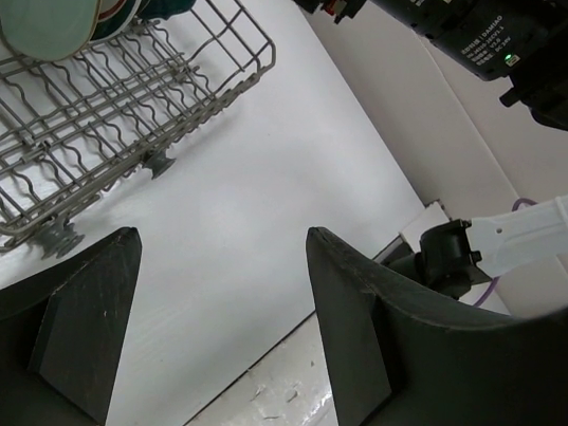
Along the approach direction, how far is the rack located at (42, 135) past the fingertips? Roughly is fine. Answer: 21 cm more.
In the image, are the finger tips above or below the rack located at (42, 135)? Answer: In the image, the finger tips are below the rack located at (42, 135).
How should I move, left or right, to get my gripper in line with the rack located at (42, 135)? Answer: For the rack located at (42, 135), it's left.
